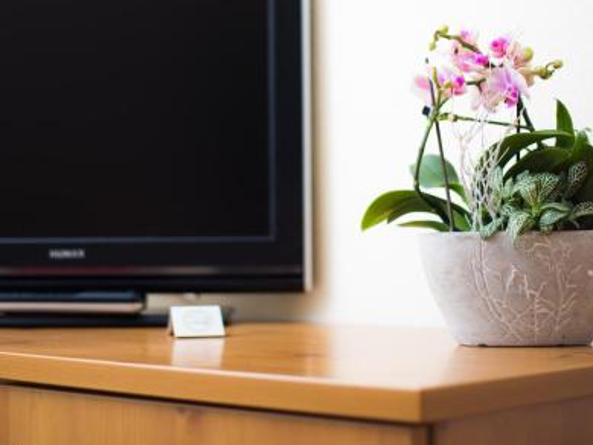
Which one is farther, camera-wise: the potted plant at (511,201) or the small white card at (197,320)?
small white card
